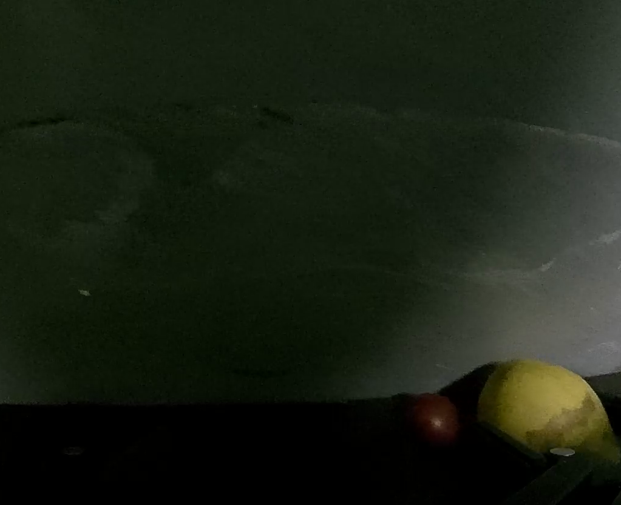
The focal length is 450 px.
Euclidean the mango near (544, 414)–the red fruit near (434, 418) (inches) = 1.7
the red fruit near (434, 418) depth estimate (inches) = 6.3
the mango near (544, 414) depth (inches) = 5.5
pixel (2, 76) depth (inches) = 3.3
